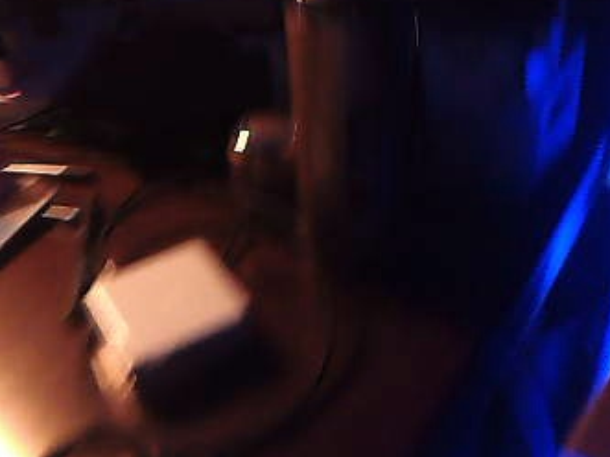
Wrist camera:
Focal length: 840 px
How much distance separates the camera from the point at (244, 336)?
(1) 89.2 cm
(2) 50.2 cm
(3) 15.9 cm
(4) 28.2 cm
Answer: 2
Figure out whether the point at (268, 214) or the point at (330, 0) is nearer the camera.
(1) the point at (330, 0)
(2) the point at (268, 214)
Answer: 1
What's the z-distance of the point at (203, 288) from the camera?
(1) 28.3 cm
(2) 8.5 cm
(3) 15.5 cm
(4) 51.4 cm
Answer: 4
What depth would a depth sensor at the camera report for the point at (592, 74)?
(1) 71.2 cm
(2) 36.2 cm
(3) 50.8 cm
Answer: 1
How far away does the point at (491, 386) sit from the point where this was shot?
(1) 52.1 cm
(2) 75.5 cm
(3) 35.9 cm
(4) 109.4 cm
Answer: 1
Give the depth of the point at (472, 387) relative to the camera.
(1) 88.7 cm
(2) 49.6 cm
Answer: 2
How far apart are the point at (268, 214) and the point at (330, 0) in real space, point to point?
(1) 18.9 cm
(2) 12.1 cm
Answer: 1
